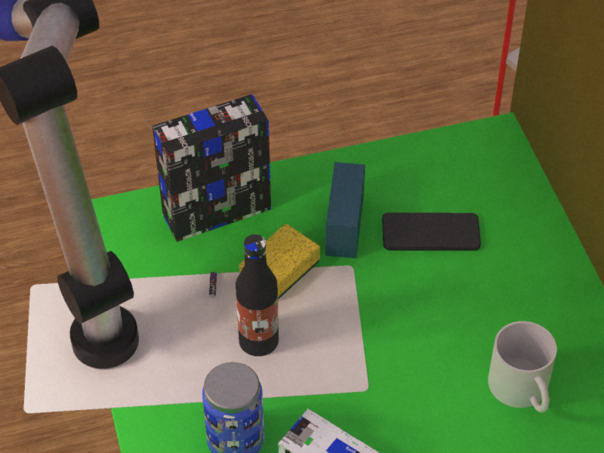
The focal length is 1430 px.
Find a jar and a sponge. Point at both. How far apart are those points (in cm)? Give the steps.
Jar: at (233, 409), depth ~ 191.0 cm
Sponge: at (289, 257), depth ~ 220.0 cm
Difference across the image ~ 21.0 cm
Depth difference = 220.0 - 191.0 = 29.0 cm
Straight-line distance = sqrt(difference across the image**2 + depth difference**2) = sqrt(21.0**2 + 29.0**2) = 35.8 cm
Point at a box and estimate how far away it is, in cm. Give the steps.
Pixel: (214, 167)
Opposite edges: (159, 185), (269, 150)
Apparent span = sqrt((269 - 159)**2 + (185 - 150)**2) = 115 px
Real span ~ 17.8 cm
Distance from the camera = focal length * real span / apparent span = 1430 * 17.8 / 115 = 221.3 cm
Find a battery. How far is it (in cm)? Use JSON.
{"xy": [213, 285], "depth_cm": 220.2}
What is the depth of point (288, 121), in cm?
347.8
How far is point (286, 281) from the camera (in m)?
2.19
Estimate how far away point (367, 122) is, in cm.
347.6
